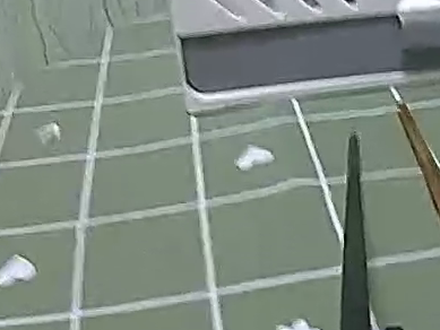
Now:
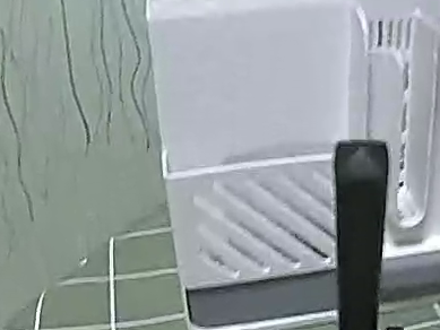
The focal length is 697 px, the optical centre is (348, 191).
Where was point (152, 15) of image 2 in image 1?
out of view
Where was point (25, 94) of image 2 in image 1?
out of view
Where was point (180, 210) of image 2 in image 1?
out of view
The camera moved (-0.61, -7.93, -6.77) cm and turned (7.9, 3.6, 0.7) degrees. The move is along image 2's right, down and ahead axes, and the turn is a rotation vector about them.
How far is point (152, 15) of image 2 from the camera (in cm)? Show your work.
Match in image 1: out of view, so can't triangulate
Depth by eye ≈ 32.6 cm
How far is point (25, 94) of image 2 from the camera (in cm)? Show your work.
Match in image 1: out of view, so can't triangulate
Depth by eye ≈ 72.5 cm
